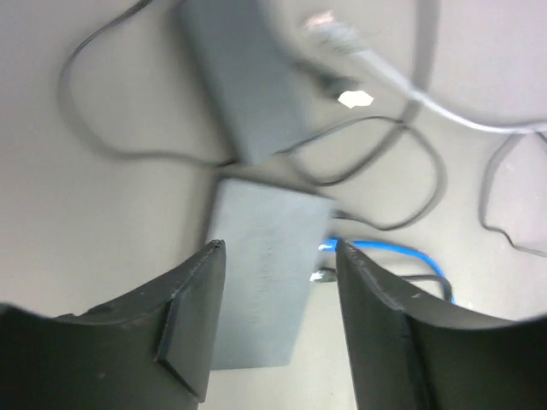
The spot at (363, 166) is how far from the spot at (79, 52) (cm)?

Close to 23.7 centimeters.

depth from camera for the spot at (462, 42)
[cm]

Estimated at 32.2 centimeters.

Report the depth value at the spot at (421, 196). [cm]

Around 35.4 centimeters.

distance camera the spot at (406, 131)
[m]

Roughly 0.322 meters from the viewpoint.

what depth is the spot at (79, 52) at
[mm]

That's 203 millimeters.

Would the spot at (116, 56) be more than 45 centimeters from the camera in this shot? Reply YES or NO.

NO

